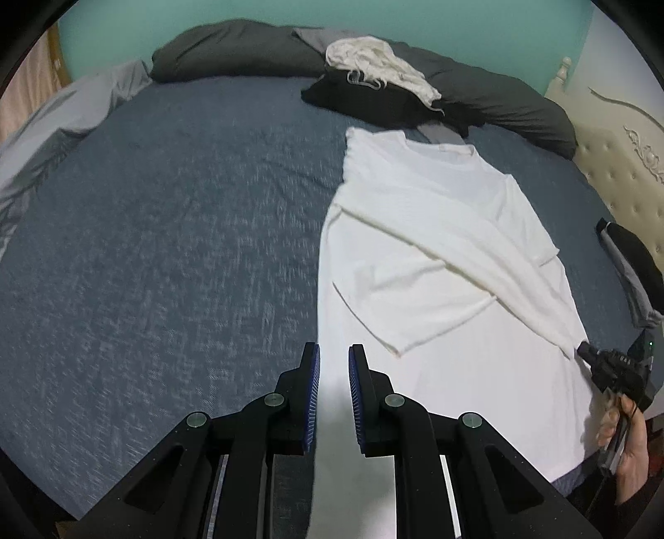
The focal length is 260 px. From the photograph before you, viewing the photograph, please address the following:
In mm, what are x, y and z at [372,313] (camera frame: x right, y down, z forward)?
(40, 31, 254)

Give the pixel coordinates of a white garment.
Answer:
(374, 62)

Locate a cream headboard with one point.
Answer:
(614, 166)

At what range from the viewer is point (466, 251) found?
0.303 meters

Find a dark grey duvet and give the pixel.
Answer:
[249, 54]

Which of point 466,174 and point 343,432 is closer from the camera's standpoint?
point 343,432

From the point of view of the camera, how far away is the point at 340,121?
1.486ft

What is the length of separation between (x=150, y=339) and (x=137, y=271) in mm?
84

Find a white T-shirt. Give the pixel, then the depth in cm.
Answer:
(436, 249), 29.6 cm

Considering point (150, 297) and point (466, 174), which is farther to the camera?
point (466, 174)

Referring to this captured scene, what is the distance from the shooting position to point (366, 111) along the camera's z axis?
0.460 meters

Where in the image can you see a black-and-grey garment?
(631, 265)

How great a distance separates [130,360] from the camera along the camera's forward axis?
0.587ft

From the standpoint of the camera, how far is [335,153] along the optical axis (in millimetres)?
384

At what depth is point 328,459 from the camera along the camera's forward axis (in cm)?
17.2

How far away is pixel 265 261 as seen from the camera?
0.261 m

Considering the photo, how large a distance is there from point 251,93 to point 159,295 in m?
0.581

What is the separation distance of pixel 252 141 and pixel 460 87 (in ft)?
2.460

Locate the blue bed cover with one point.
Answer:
[166,249]

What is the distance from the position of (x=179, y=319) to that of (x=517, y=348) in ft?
1.257

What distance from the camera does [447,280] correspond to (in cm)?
28.9

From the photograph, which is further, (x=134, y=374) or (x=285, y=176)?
(x=285, y=176)

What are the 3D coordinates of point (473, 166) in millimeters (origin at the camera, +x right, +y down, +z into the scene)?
(297, -244, 439)
